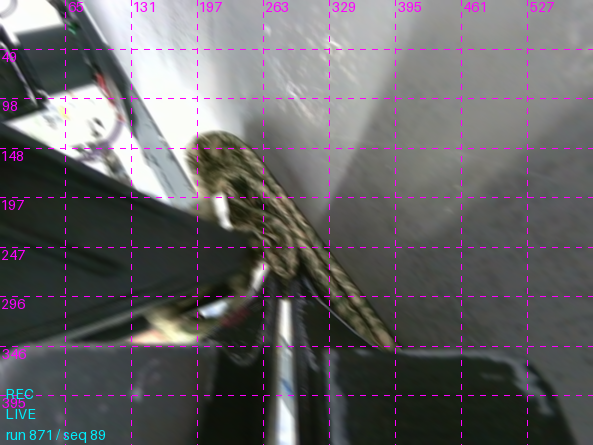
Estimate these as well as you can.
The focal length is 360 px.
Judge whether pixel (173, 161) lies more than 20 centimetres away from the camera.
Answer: Yes
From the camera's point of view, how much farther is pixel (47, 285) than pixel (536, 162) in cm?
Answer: 3.9
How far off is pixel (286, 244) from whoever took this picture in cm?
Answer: 12.6
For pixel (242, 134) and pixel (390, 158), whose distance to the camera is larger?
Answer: pixel (242, 134)
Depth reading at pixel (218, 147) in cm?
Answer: 14.3
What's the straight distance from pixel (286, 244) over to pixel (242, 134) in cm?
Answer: 5.1
